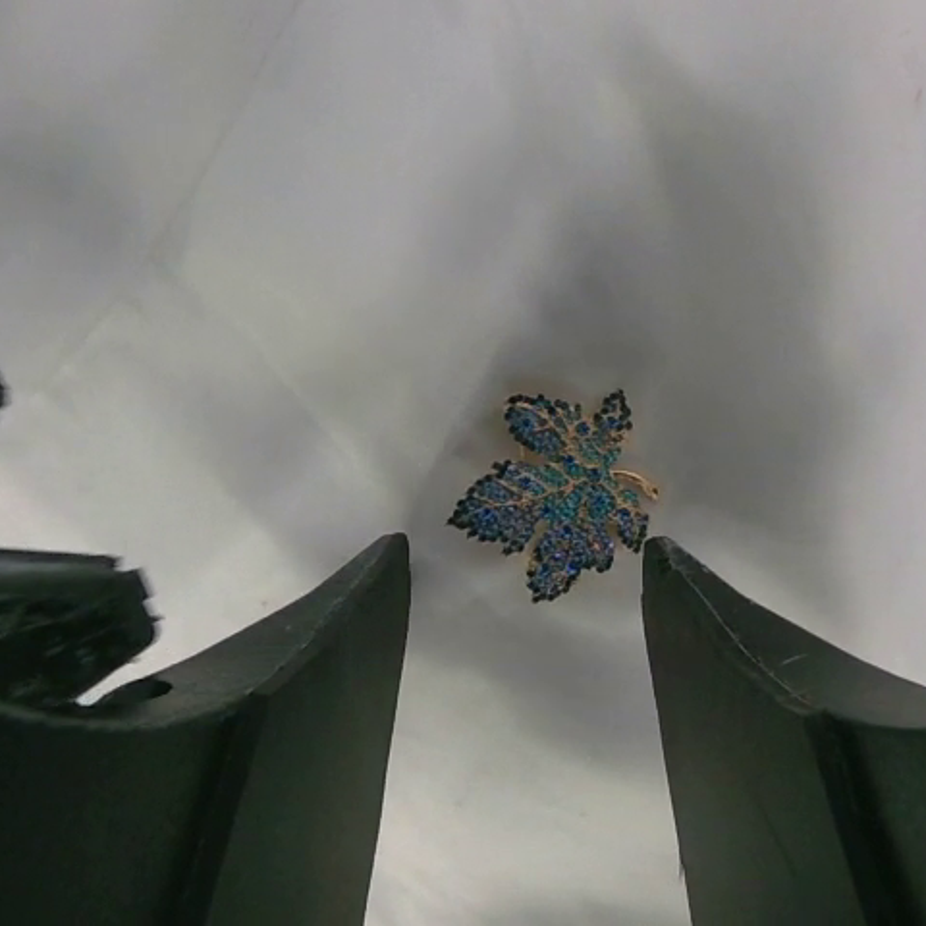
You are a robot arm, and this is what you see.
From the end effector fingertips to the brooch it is 1.6 cm.
